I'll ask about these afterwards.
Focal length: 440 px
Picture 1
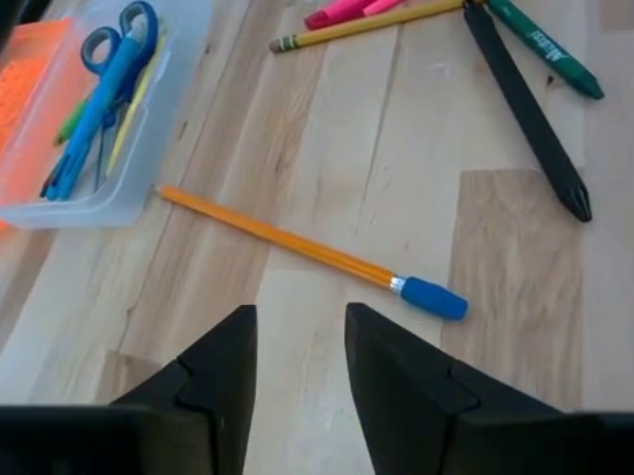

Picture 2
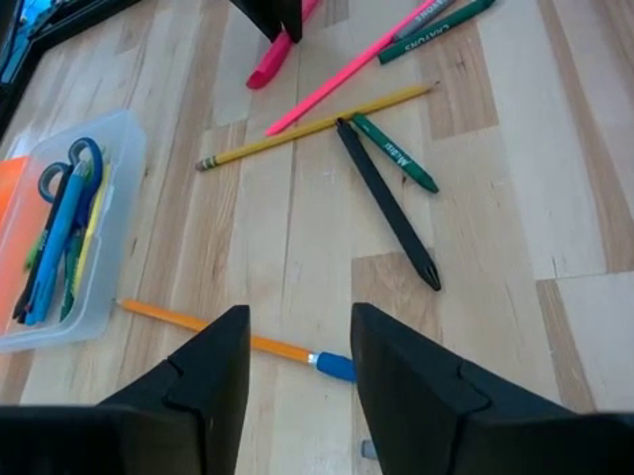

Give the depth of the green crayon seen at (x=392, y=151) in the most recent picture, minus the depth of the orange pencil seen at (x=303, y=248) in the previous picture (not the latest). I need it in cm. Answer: 5.9 cm
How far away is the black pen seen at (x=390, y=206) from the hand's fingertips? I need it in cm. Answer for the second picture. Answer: 16.8 cm
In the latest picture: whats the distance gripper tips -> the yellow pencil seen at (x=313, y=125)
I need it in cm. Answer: 24.0 cm
